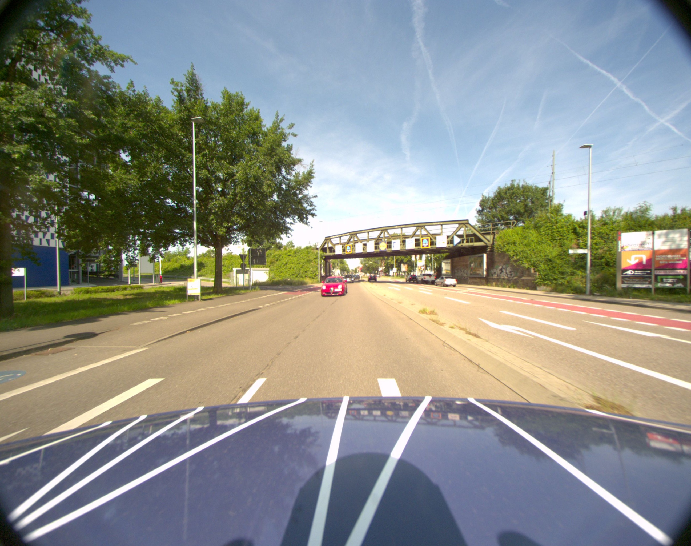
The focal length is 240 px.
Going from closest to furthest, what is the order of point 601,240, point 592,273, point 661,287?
point 661,287 → point 592,273 → point 601,240

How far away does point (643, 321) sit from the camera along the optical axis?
27.5 ft

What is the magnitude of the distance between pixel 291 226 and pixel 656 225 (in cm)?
3009

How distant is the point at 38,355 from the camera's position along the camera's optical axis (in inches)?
209

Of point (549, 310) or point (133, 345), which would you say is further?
point (549, 310)

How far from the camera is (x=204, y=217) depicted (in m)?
16.9

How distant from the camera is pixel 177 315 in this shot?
32.2 ft

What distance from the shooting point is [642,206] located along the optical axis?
68.9ft

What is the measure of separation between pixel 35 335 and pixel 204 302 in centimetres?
722

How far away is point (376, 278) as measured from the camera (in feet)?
172

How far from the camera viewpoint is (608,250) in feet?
66.6

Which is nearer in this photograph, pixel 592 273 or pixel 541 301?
pixel 541 301

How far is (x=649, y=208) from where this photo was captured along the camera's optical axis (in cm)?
2093

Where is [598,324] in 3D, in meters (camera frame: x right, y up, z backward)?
(8.12, -1.57, -7.83)

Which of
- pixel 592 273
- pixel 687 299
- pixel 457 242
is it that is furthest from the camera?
pixel 457 242

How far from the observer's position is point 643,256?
14760mm

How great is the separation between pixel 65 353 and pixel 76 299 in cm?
1510

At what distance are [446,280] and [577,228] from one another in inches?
503

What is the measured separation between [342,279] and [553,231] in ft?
72.7

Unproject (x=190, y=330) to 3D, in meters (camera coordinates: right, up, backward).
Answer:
(-4.83, -1.70, -7.48)

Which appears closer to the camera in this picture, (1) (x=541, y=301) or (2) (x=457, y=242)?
(1) (x=541, y=301)

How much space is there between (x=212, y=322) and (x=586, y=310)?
1559cm

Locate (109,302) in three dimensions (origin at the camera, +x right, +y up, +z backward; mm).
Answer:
(-14742, -1639, -15046)
